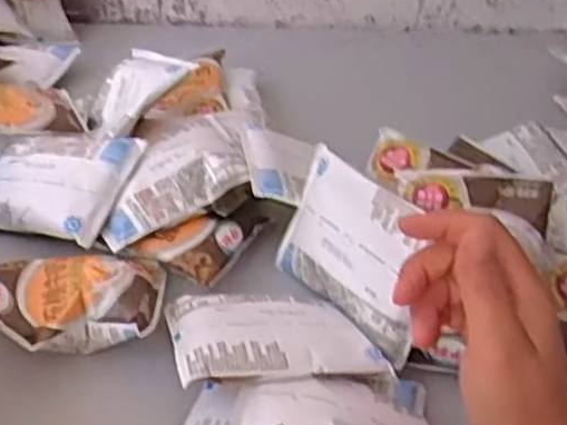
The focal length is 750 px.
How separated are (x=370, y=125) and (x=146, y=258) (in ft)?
1.448

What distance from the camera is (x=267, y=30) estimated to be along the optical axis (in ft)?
3.188

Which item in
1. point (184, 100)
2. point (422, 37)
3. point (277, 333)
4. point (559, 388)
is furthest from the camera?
point (422, 37)

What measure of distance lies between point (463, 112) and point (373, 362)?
0.482 meters

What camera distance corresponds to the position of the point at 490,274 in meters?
0.350

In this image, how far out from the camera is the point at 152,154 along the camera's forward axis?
56.7 centimetres

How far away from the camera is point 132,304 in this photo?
46.5 centimetres

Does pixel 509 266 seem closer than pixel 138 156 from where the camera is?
Yes

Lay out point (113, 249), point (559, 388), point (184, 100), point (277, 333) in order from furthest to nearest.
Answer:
point (184, 100) > point (113, 249) > point (277, 333) > point (559, 388)

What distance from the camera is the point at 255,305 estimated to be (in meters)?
0.484

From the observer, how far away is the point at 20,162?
56.4 cm

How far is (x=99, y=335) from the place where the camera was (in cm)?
45.8

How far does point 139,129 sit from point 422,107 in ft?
1.325

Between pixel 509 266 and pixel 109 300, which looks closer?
pixel 509 266

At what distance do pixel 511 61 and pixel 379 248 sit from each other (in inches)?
21.75

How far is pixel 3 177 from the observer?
558mm

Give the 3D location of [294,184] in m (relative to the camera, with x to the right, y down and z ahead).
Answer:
(0.008, -0.022, 0.564)

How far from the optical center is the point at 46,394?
458mm

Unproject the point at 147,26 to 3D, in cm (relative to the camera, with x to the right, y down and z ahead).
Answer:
(-17.5, -24.1, 94.3)

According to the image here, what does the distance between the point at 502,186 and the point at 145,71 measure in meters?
0.302

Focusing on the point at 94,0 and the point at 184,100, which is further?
the point at 94,0

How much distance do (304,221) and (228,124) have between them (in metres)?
0.136

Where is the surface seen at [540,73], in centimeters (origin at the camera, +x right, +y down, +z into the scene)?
(30.1, -16.3, 89.0)
